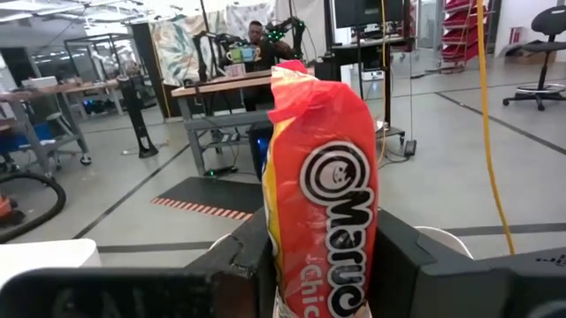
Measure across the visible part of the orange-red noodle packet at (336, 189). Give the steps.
Physical size ≈ 3.0 cm
Endpoints: (262, 189), (378, 189)
Size in pixels = 378 − 262 = 116 px
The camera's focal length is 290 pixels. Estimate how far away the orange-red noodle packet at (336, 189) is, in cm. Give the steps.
Distance from the camera = focal length × physical size / size in pixels = 290 × 3.0 / 116 = 7.5 cm
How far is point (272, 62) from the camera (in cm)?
254.9
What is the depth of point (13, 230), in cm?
212.3
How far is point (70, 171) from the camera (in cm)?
325.1
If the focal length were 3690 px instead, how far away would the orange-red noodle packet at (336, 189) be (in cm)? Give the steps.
Distance from the camera = focal length × physical size / size in pixels = 3690 × 3.0 / 116 = 95.4 cm
